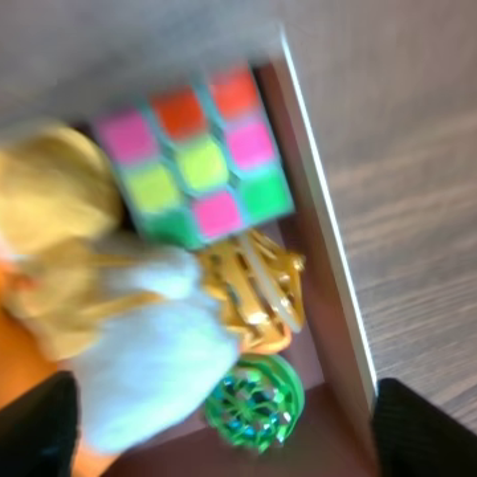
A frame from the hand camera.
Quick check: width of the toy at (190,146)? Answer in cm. 5.6
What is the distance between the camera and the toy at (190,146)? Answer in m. 0.149
